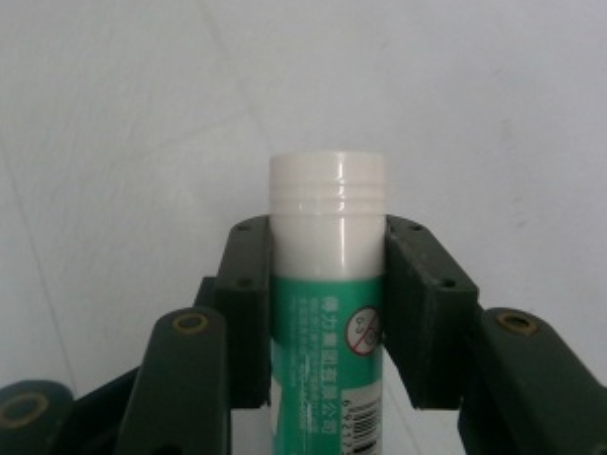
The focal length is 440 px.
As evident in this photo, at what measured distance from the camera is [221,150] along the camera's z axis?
165 millimetres

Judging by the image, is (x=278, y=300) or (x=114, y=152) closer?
(x=278, y=300)

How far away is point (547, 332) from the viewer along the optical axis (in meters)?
0.070

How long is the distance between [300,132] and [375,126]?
29mm

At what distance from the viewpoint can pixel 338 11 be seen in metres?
0.183

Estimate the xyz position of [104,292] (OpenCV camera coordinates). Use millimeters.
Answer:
(-69, 23, 150)

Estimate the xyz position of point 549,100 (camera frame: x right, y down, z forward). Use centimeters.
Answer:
(9.7, -5.0, 17.6)

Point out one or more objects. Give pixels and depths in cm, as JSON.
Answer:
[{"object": "green-and-white glue stick", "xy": [328, 290], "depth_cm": 8.9}]

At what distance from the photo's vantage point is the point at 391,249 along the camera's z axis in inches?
3.64

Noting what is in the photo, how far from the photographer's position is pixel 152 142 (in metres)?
0.165

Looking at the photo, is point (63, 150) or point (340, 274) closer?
point (340, 274)

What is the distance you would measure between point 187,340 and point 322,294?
32mm

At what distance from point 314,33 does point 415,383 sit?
0.148m

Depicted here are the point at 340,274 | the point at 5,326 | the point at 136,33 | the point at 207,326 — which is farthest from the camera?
the point at 136,33

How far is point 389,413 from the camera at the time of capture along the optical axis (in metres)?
0.151

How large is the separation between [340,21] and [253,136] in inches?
2.46

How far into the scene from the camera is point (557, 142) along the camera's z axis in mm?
172

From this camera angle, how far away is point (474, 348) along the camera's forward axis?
72mm
